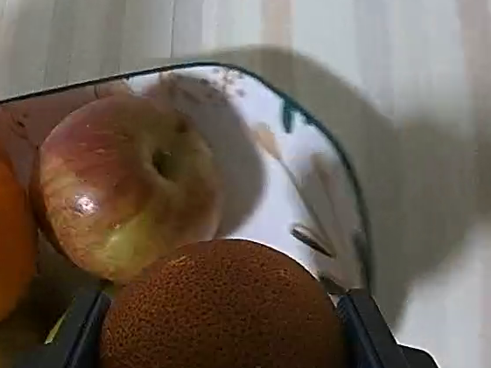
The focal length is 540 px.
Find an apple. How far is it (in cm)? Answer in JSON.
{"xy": [130, 198], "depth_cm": 16.1}
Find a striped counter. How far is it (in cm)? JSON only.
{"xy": [489, 6], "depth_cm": 18.7}
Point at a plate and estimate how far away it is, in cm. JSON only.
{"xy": [327, 172], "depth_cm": 17.6}
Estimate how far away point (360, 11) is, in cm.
21.0
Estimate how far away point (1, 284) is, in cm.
15.7
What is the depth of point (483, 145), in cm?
17.9
